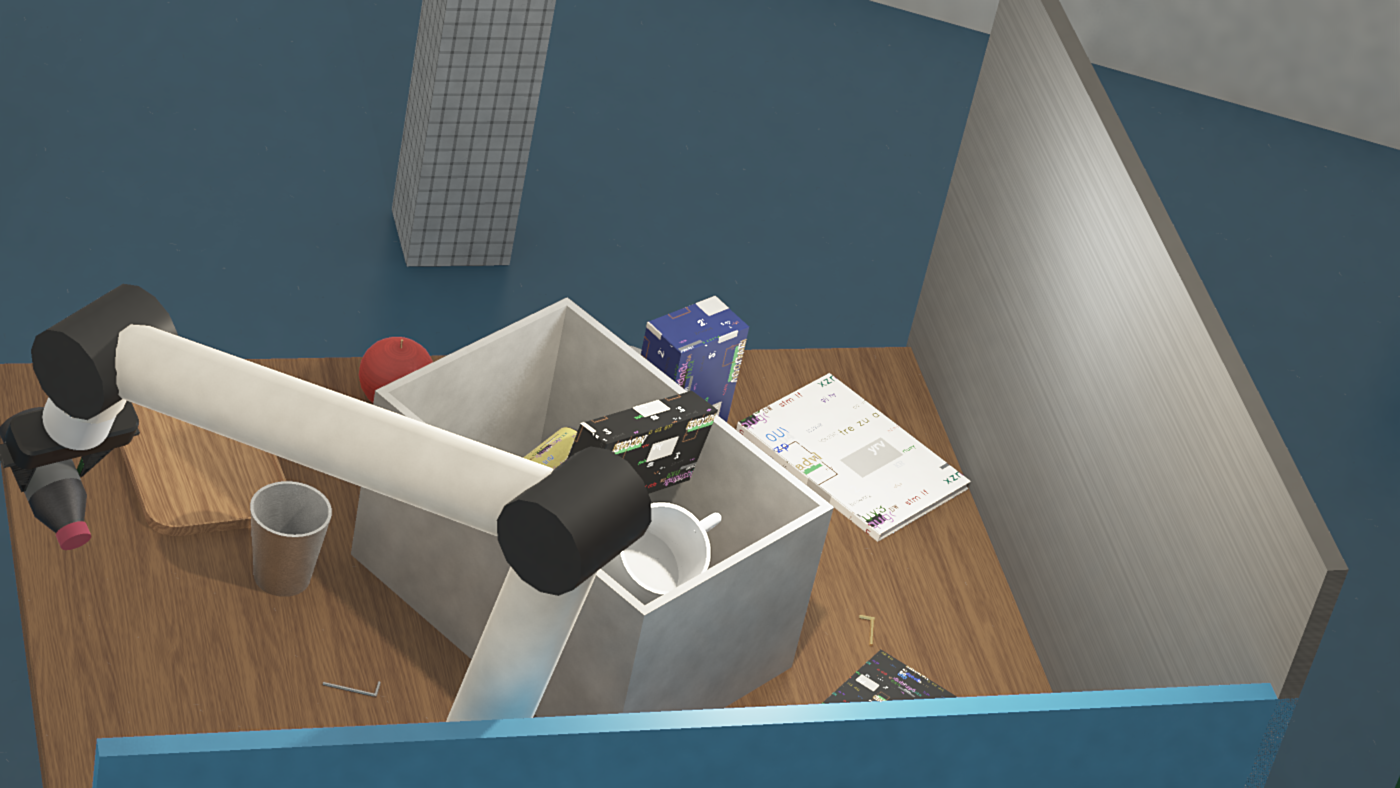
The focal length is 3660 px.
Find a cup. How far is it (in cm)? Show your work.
Location: (287, 535)
Edges: (264, 590), (299, 483)
Size in the image = sqrt((299 - 264)**2 + (590 - 483)**2) = 113 px
Actual size ~ 11.1 cm
Depth = focal length * actual size / size in the image = 3660 * 11.1 / 113 = 359.5 cm
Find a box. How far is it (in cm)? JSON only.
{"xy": [654, 437], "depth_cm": 354.2}
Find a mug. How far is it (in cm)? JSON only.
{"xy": [664, 553], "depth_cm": 355.2}
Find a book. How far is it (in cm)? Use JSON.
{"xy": [853, 456], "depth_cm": 394.1}
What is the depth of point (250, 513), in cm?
372.4
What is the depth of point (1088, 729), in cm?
318.8
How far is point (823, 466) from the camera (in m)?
3.920
